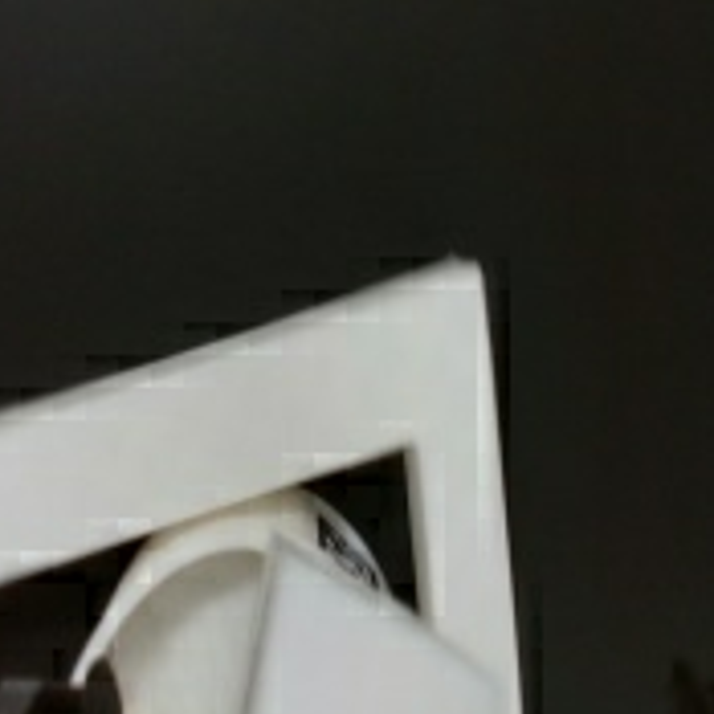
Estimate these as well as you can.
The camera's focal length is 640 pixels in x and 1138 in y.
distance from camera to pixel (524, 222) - 19cm
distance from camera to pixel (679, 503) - 20cm
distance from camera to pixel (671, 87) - 19cm
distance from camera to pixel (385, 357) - 16cm
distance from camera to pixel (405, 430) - 16cm
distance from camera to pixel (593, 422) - 19cm
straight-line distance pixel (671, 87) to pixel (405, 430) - 10cm
